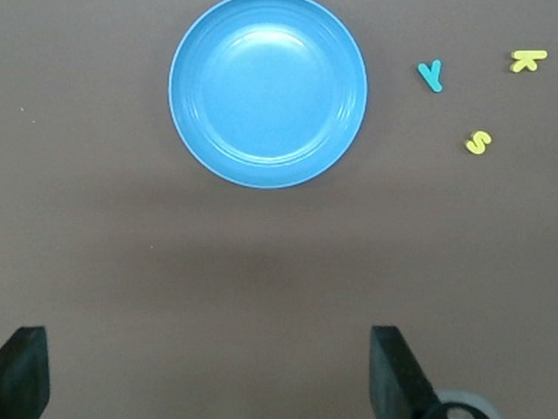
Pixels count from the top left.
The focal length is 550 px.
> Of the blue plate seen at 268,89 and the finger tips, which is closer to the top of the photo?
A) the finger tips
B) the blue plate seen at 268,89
B
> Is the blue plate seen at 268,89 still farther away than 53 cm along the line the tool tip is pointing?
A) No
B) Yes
A
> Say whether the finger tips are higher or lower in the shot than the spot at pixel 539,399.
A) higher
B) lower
A
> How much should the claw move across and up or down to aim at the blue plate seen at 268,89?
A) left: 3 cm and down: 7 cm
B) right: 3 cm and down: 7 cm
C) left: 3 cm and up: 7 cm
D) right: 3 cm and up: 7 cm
D
